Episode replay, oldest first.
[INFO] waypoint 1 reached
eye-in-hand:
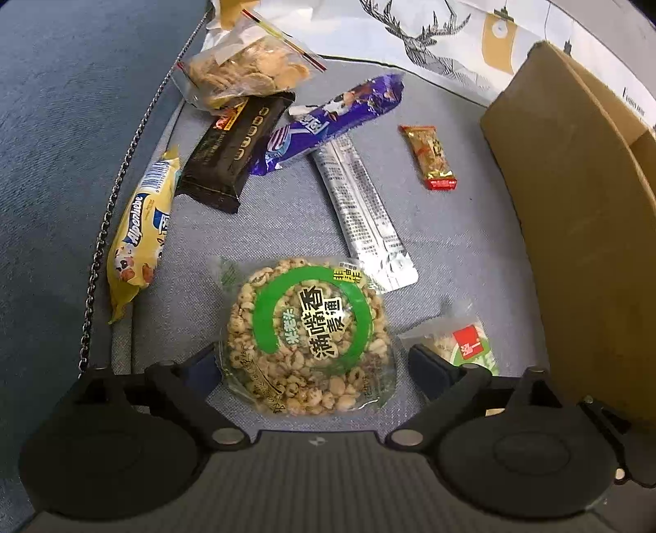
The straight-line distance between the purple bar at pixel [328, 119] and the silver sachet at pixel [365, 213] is 6.6 centimeters.
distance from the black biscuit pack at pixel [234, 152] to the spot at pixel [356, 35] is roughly 27.6 centimeters
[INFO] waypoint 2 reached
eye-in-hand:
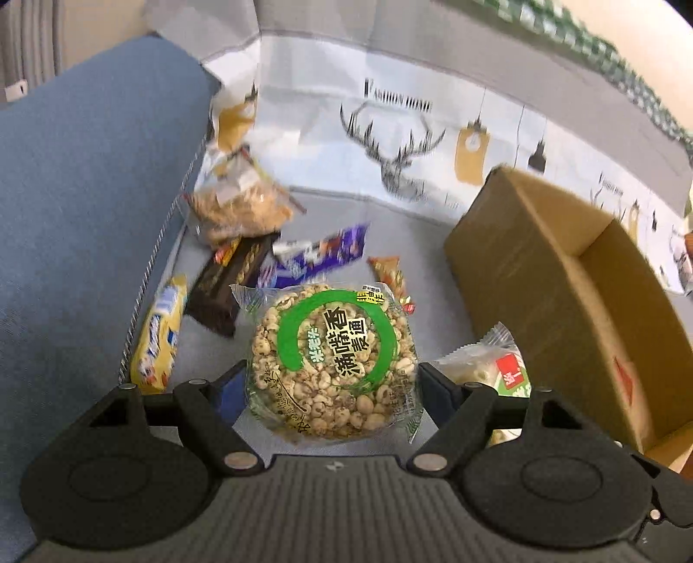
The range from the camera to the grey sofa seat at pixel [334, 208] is 36.6 centimeters.
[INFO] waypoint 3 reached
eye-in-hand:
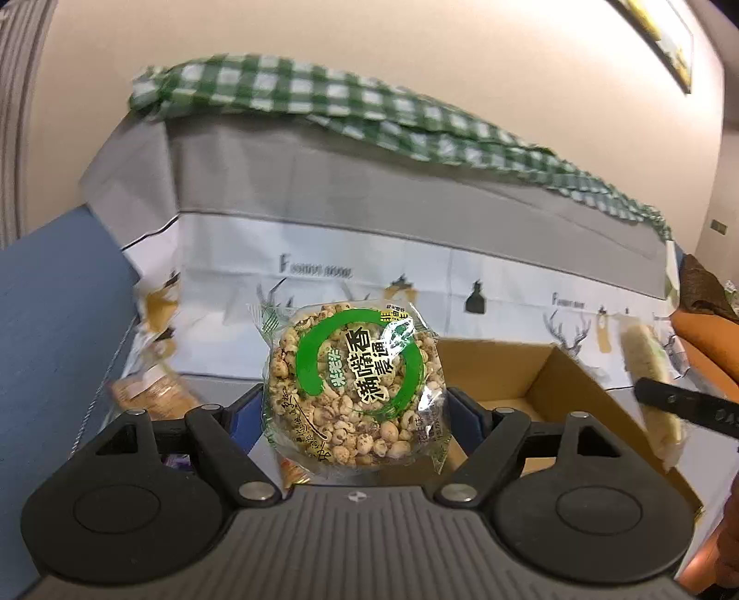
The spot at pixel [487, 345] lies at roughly 41.1 centimeters from the camera.
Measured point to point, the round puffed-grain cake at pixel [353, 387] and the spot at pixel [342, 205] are 47.9 centimeters apart.
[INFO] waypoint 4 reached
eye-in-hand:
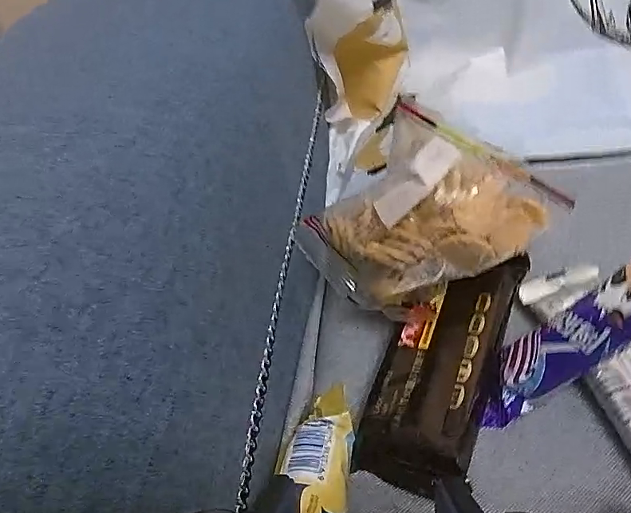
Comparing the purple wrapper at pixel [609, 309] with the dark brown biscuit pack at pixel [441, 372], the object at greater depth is the dark brown biscuit pack.
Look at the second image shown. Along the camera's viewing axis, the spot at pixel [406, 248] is 36.5 centimeters out.
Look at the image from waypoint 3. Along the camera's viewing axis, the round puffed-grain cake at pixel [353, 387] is 12.9 centimeters out.
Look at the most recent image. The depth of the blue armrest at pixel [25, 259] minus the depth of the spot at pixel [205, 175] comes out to -7.1 centimeters.
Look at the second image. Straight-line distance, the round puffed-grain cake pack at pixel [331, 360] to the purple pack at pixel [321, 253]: 13.2 centimeters.
